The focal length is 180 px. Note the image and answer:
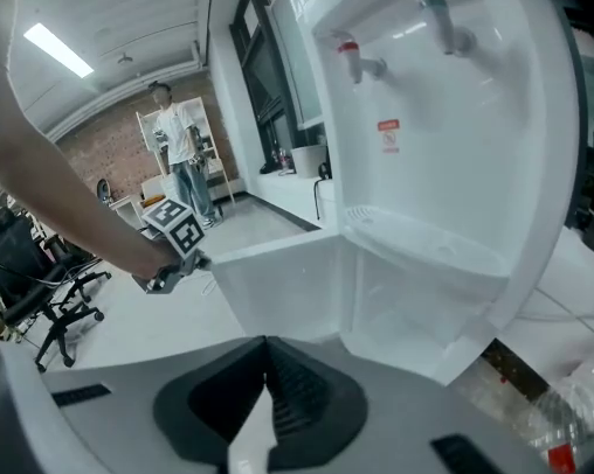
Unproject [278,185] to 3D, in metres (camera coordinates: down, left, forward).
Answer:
(-0.461, 0.153, 1.519)

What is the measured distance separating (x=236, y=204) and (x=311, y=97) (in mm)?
1876

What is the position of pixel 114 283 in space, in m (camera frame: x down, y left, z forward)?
(0.411, 1.691, 1.083)

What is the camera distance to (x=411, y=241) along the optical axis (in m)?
0.185

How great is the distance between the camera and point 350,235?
0.304 meters

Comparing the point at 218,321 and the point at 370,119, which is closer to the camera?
the point at 370,119

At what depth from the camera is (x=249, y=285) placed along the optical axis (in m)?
0.356

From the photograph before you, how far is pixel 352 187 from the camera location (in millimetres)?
282

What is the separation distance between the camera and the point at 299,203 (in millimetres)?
1261

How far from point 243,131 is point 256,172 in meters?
0.581

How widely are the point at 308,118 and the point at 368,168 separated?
4.822ft

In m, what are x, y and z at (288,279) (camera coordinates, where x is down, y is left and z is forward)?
(0.091, 0.018, 0.367)

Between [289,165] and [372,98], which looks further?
[289,165]

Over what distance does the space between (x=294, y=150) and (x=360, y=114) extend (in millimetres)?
982

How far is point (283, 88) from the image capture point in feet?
4.330

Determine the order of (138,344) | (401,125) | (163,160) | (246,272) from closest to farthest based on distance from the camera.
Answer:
(401,125) → (246,272) → (138,344) → (163,160)

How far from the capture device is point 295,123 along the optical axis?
1.462 meters

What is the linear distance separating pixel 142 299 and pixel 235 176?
2672mm

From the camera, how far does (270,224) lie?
157.5 cm

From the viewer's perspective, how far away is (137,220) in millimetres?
2216

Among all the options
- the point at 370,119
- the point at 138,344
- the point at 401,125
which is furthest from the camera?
the point at 138,344

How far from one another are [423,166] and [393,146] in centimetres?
4.8

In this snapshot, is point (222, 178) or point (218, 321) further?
point (222, 178)
